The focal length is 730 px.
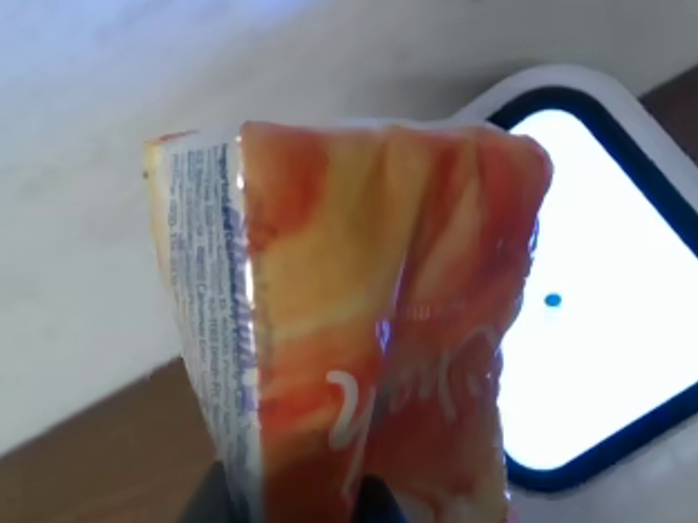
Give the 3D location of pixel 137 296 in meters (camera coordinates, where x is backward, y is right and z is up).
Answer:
(-0.290, -0.086, -0.014)

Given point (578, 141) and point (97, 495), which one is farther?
point (97, 495)

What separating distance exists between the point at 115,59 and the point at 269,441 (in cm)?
15.7

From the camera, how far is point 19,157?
0.717 feet

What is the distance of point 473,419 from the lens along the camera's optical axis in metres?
0.102

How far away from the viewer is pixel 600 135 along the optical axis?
183mm

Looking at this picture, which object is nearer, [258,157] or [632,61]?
[258,157]

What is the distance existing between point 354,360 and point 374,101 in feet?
0.576

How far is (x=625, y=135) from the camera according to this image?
7.13 inches

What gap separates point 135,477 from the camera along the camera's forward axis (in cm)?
31.6

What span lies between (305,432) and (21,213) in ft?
0.643

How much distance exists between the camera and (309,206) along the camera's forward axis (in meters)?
0.073

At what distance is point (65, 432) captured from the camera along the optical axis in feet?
1.142

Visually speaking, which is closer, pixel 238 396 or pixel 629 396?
pixel 238 396

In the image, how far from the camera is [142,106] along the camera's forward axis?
0.216m

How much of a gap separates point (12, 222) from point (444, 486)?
0.194 m

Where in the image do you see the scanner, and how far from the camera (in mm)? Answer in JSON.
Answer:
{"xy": [674, 383], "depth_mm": 169}

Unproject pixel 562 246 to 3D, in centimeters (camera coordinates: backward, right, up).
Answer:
(-18.1, 5.1, 0.4)
